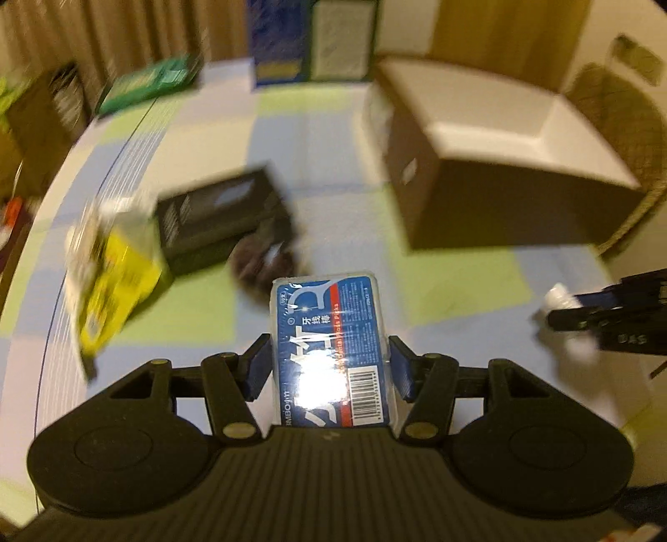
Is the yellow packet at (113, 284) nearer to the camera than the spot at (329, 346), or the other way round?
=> It's the spot at (329, 346).
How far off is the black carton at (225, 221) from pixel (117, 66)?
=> About 152.3 cm.
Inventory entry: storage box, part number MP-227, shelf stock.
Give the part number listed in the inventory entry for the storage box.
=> The part number listed is MP-227.
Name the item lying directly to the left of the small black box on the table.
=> A yellow packet
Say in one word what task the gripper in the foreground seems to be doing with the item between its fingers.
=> Grasping
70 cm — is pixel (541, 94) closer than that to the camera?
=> yes
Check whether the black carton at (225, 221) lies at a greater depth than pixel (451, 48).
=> no
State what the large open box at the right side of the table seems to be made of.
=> It seems to be made of cardboard.
